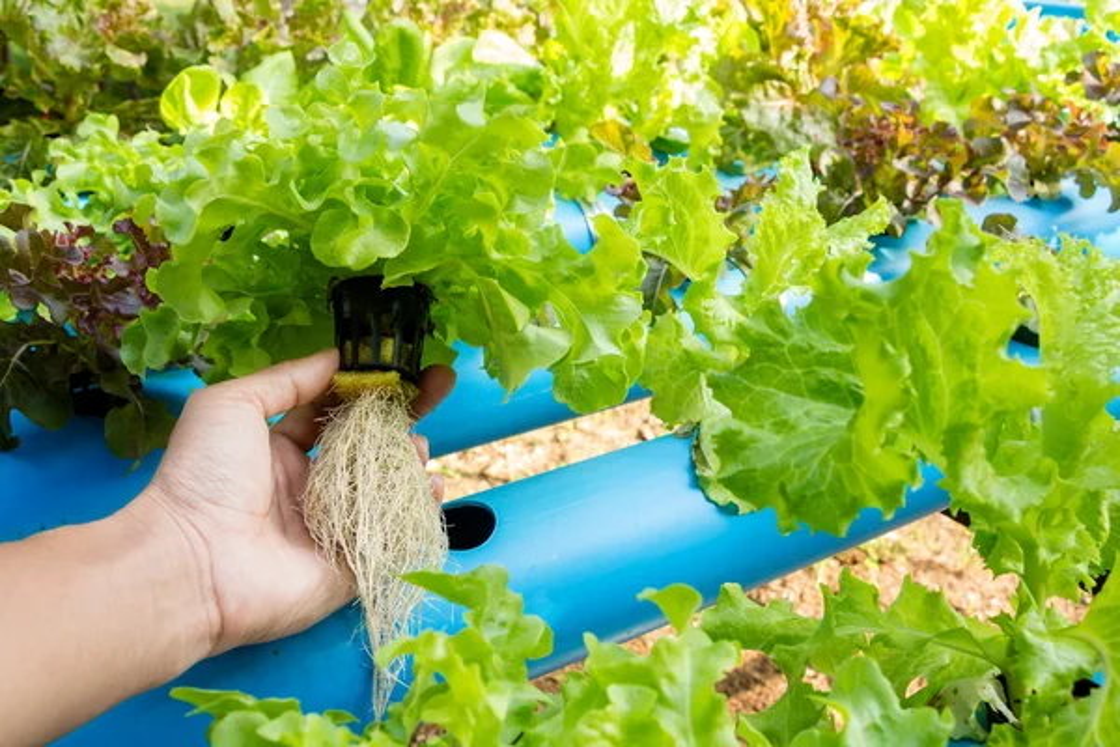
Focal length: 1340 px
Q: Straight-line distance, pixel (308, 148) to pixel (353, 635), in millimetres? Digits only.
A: 185
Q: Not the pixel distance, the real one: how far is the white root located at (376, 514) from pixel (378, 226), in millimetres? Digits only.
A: 114
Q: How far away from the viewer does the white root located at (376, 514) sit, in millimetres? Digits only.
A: 516
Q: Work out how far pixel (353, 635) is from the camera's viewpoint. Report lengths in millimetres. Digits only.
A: 513
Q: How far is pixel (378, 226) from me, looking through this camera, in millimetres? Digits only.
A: 473
